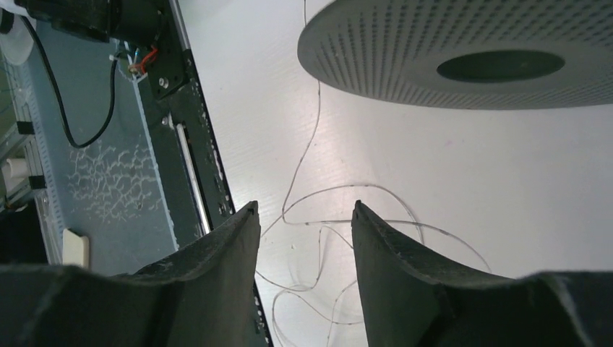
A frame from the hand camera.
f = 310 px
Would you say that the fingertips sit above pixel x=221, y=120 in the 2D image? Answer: no
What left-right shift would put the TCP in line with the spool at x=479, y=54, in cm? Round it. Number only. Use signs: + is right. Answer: 8
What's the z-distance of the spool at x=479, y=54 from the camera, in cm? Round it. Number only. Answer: 14
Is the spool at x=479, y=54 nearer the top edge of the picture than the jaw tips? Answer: yes
